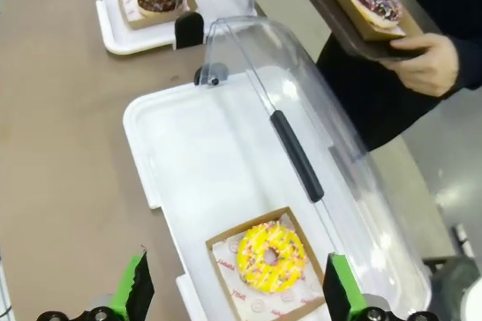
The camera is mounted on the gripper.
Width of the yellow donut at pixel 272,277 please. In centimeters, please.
Around 9.1cm across.

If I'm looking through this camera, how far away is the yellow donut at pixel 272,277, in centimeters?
Estimated at 39.6cm.

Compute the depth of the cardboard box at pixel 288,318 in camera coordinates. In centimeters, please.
39.3cm from the camera.

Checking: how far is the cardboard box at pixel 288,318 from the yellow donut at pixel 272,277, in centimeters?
roughly 6.4cm

